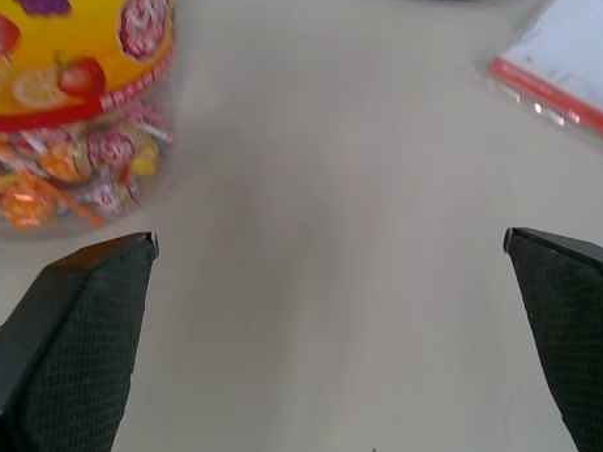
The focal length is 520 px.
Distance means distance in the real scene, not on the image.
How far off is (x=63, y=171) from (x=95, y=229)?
0.148 ft

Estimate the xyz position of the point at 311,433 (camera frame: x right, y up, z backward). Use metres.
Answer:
(0.004, -0.085, -0.214)

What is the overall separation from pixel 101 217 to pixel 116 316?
0.193 meters

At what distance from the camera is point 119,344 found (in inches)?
3.26

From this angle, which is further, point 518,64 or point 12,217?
point 518,64

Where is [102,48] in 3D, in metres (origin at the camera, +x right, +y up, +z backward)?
(-0.074, 0.066, -0.190)

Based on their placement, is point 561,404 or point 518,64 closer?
point 561,404

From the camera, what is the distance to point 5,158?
0.694 ft

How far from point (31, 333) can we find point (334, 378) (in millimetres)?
181

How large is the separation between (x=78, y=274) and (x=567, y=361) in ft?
0.248

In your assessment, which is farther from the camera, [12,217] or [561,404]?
[12,217]

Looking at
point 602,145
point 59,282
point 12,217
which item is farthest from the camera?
point 602,145

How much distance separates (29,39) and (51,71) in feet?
0.047

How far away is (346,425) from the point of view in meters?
0.218

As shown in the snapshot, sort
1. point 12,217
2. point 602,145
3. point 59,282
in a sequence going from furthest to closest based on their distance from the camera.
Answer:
point 602,145 → point 12,217 → point 59,282

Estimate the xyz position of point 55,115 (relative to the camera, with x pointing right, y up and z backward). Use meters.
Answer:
(-0.094, 0.042, -0.197)

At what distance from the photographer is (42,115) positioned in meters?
0.194

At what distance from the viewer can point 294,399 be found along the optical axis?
0.728 feet

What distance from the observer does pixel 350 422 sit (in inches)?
8.62

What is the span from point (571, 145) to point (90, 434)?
1.223 feet

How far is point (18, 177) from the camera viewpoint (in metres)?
0.225

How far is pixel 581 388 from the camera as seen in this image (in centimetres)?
7.7

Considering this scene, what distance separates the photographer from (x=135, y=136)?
9.53 inches
